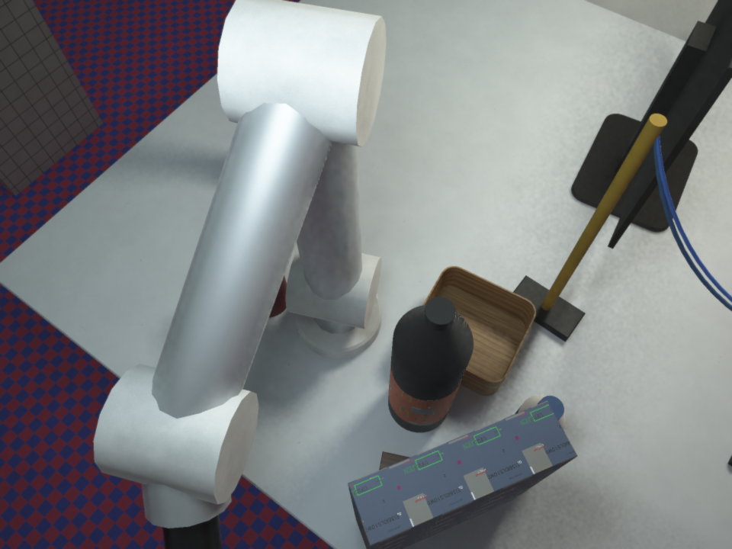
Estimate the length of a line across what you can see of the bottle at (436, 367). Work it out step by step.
Physical size ≈ 8.2 cm
Edge pixels: (392, 349), (461, 378)
Apparent size = √((461 − 392)² + (378 − 349)²) = 75 px
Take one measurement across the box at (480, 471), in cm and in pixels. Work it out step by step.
Physical size ≈ 20.2 cm
Edge pixels: (358, 523), (566, 436)
Apparent size = √((566 − 358)² + (523 − 436)²) = 225 px
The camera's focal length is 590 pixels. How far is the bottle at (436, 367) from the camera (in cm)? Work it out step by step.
Distance = focal length × physical size ÷ apparent size = 590 × 8.2 ÷ 75 = 64.5 cm
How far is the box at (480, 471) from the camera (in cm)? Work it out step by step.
Distance = focal length × physical size ÷ apparent size = 590 × 20.2 ÷ 225 = 53.0 cm
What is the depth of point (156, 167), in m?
1.055
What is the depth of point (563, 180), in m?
1.032
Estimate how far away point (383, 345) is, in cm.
88.9
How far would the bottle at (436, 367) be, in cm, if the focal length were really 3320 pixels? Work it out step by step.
Distance = focal length × physical size ÷ apparent size = 3320 × 8.2 ÷ 75 = 363.0 cm
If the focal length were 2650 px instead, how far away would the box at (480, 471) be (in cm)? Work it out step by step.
Distance = focal length × physical size ÷ apparent size = 2650 × 20.2 ÷ 225 = 237.9 cm
